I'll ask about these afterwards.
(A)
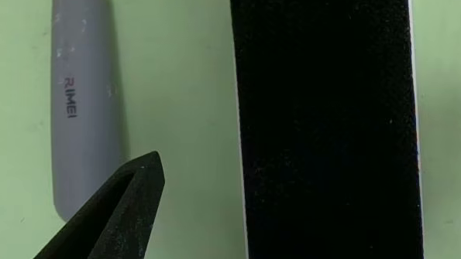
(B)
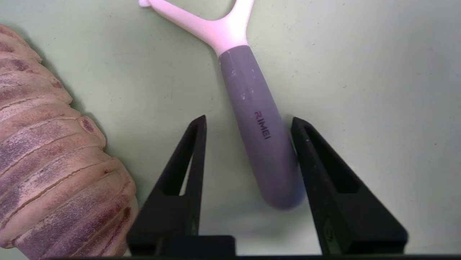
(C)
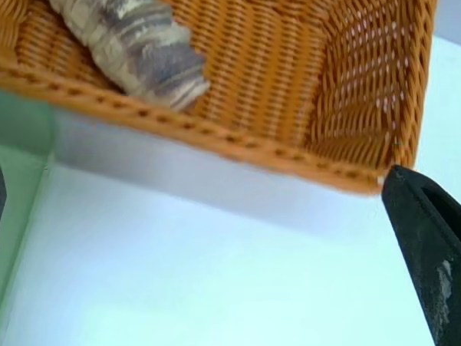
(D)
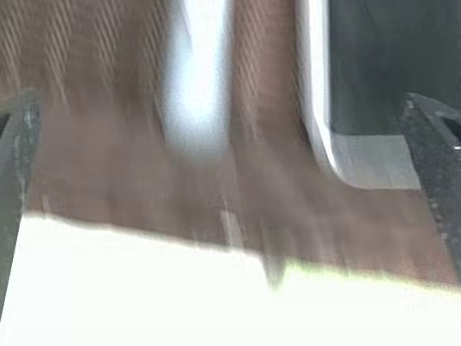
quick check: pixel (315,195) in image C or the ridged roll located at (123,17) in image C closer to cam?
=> The ridged roll located at (123,17) in image C.
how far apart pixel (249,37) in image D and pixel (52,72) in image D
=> Roughly 9.0 cm.
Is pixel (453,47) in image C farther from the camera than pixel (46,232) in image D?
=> Yes.
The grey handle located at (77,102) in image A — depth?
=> Roughly 18.0 cm.
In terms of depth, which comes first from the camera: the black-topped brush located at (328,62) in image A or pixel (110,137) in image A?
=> The black-topped brush located at (328,62) in image A.
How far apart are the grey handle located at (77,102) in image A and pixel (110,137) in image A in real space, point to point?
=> Roughly 1.5 cm.
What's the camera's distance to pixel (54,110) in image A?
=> Roughly 18.3 cm.
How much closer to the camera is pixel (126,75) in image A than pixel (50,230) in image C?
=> 11.6 cm.
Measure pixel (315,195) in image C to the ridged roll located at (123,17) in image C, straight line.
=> Roughly 19.2 cm.
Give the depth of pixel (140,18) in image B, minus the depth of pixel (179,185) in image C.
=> -22.2 cm.
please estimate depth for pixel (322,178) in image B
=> Roughly 9.1 cm.
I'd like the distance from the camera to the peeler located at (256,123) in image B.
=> Roughly 11.5 cm.
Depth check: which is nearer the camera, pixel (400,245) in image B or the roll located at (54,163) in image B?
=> Pixel (400,245) in image B.
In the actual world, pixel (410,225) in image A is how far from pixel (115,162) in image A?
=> Roughly 10.3 cm.
